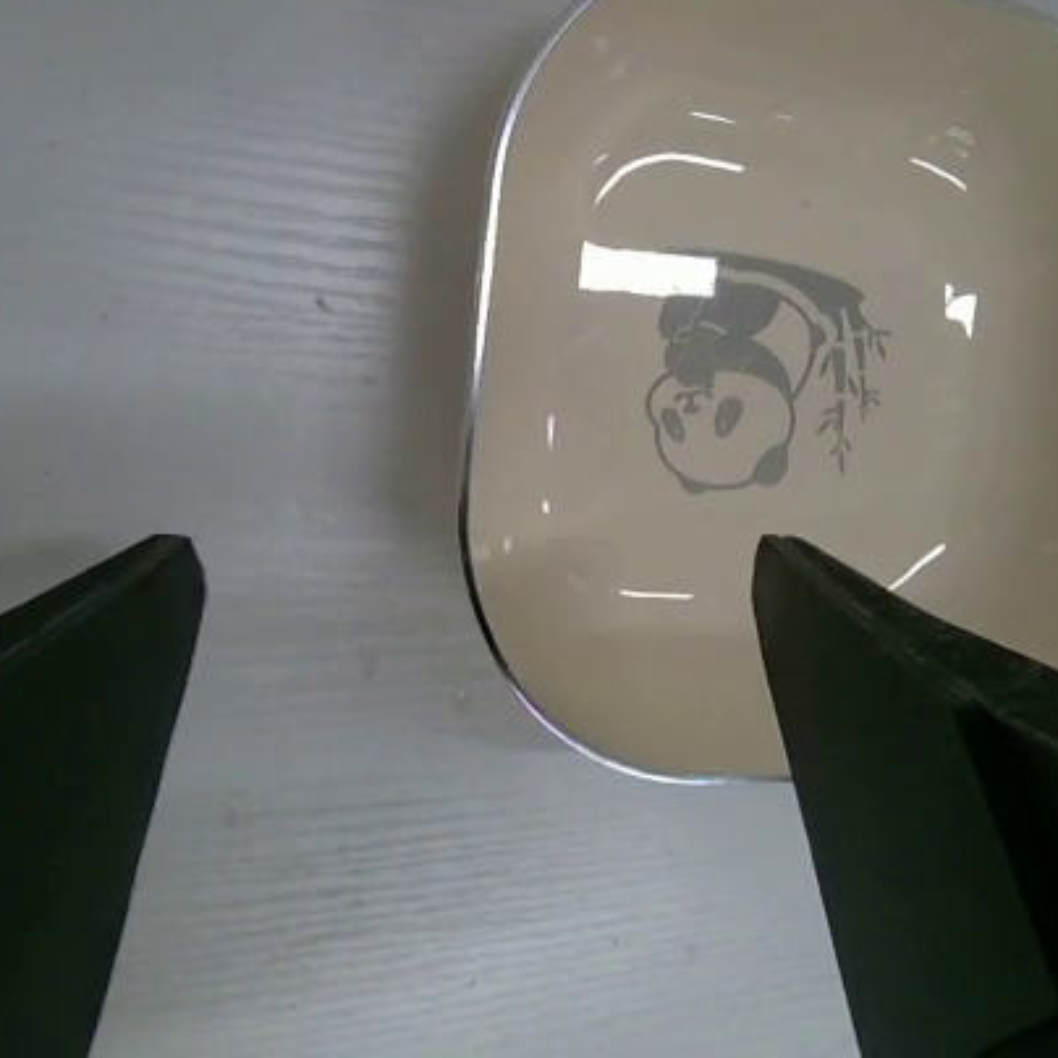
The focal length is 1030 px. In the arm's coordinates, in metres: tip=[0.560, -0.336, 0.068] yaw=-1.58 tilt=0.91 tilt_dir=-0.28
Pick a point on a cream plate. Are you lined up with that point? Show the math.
Cream plate: at (834, 247)
Going straight down, the gripper lands at: (410, 527)
Gap right in the picture ~ 0.088 m
Gap up in the picture ~ 0.054 m
Picture right, in the arm's axes = (cos(yaw), sin(yaw)) = (cos(-1.58), sin(-1.58)) = (-0.009, -1.000)
Picture up, in the arm's axes = (-sin(yaw), cos(yaw)) = (1.000, -0.009)
Move = gap right * picture right + gap up * picture up = 0.088 * (-0.009, -1.000) + 0.054 * (1.000, -0.009) = (0.053, -0.088) m
Target = tip + move = (0.560, -0.336) + (0.053, -0.088) = (0.613, -0.424) m
Distance to move = sqrt(0.053**2 + (-0.088)**2) = 0.103 m
Lined up (within 0.02 m)? 0.103 >= 0.02, so no
